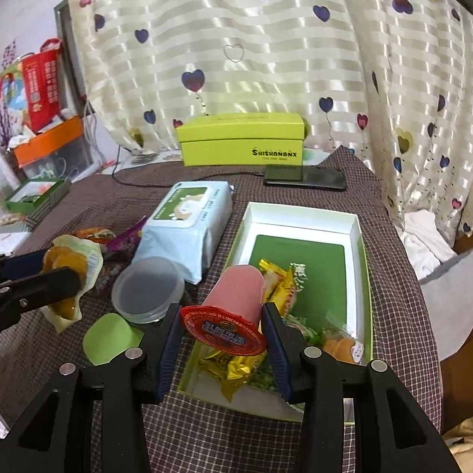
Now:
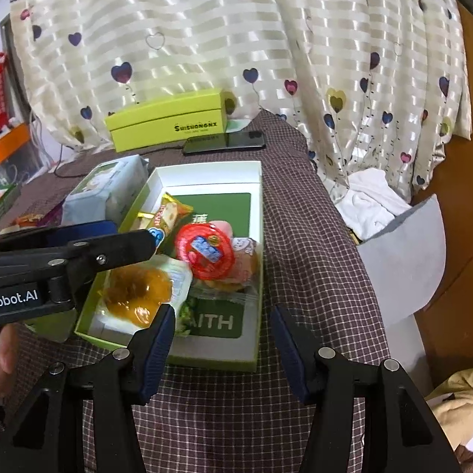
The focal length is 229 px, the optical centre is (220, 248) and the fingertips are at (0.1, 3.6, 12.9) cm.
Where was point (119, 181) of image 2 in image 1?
[213, 214]
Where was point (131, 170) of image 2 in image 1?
[223, 201]
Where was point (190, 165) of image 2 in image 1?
[286, 206]
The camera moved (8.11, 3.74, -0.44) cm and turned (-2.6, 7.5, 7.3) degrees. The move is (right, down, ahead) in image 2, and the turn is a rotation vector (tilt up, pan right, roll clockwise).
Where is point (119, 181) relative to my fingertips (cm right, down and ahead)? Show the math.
In image 1: (213, 214)
Lens distortion: too large to triangulate
Estimated depth ~ 26.3 cm
Right of the camera ~ -12.9 cm
Down from the camera ~ -8.5 cm
From the fingertips = (right, down, depth) - fingertips = (-12.9, -8.5, 26.3) - (0.1, 3.6, 12.9) = (-13.0, -12.1, 13.4) cm
Is that point where the fingertips would close? no
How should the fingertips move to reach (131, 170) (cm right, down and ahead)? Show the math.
In image 1: (223, 201)
Lens distortion: too large to triangulate
Estimated depth ~ 28.9 cm
Right of the camera ~ -12.4 cm
Down from the camera ~ -10.9 cm
From the fingertips = (right, down, depth) - fingertips = (-12.4, -10.9, 28.9) - (0.1, 3.6, 12.9) = (-12.5, -14.5, 16.0) cm
Is that point where the fingertips would close? no
